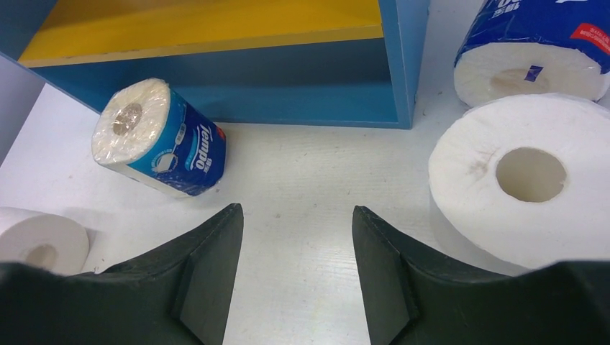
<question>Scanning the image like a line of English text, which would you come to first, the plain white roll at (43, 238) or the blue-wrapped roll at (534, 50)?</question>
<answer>The plain white roll</answer>
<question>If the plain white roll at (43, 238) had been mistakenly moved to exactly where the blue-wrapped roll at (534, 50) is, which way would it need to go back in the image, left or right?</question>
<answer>Left</answer>
